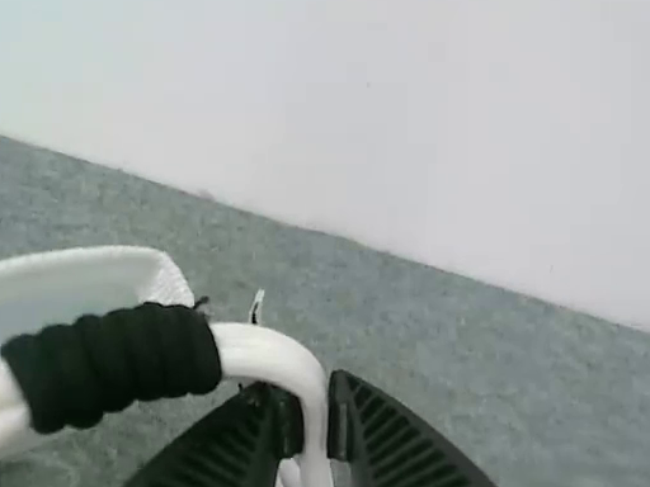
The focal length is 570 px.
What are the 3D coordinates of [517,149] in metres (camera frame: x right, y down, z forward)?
(0.146, -0.072, 0.430)

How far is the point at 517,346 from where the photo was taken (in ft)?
1.45

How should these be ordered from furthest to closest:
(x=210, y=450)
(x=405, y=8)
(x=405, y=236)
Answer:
1. (x=405, y=236)
2. (x=405, y=8)
3. (x=210, y=450)

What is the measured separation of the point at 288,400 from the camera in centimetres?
11.9

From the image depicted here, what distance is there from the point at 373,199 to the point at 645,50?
8.52 inches

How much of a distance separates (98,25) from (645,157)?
0.40 meters

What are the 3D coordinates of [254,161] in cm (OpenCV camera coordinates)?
(-5.5, -6.4, 45.3)

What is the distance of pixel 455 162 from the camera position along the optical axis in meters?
0.44

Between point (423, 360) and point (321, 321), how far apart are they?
0.08m

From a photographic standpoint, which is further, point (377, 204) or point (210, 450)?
point (377, 204)

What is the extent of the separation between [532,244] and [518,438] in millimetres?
180

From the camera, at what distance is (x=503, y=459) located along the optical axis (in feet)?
1.13

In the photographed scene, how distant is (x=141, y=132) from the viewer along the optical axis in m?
0.44

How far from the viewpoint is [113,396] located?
0.321 ft

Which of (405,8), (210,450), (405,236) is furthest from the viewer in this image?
(405,236)

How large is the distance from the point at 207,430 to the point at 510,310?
0.41 m

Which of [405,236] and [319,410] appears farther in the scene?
[405,236]

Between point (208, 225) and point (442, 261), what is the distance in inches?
7.87

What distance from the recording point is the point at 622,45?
0.37m

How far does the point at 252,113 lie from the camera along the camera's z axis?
0.43m

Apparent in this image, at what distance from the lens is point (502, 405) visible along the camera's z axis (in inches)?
15.07

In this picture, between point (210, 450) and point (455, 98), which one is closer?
point (210, 450)

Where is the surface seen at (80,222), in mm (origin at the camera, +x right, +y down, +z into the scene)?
(-163, -14, 396)
